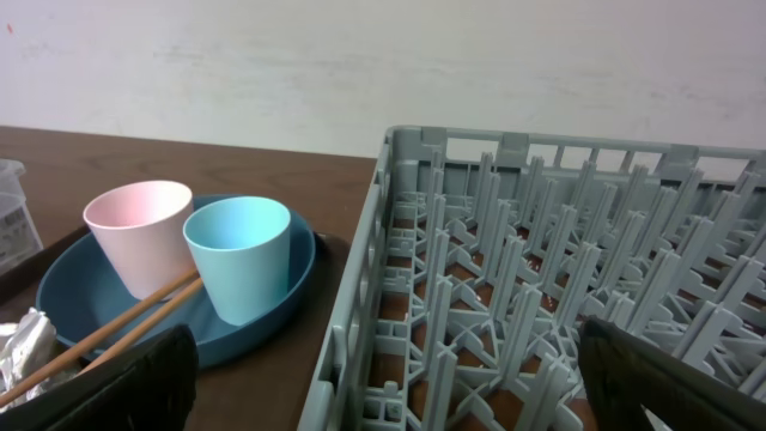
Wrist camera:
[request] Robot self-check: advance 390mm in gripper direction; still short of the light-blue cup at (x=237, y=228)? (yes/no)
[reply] No.
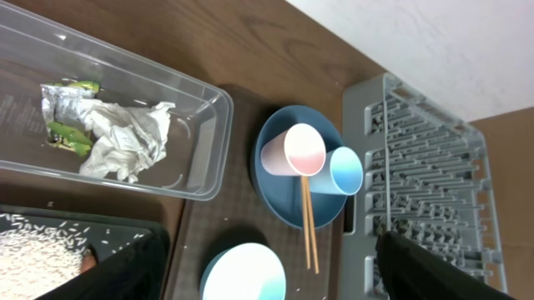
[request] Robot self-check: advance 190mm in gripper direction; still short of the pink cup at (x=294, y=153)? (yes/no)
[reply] Yes.
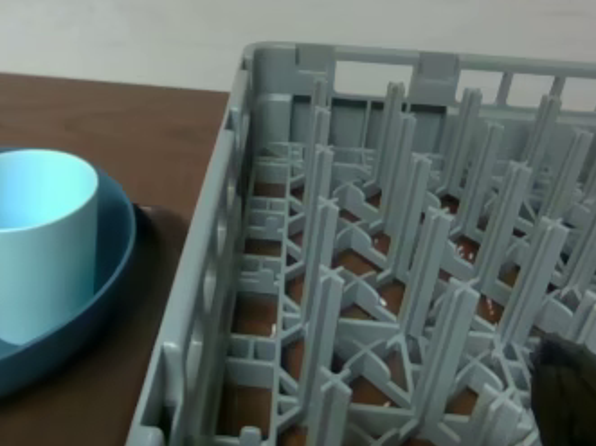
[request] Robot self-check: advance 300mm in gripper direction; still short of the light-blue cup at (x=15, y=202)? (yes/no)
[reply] No.
